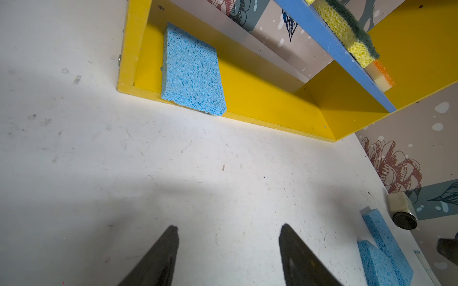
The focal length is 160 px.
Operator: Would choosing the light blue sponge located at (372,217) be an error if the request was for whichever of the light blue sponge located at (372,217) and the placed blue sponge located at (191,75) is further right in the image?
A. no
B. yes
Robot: A
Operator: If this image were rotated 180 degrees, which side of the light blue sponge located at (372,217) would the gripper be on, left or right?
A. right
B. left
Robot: A
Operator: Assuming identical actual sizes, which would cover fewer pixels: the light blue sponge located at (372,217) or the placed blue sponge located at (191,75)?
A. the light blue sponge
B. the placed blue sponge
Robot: A
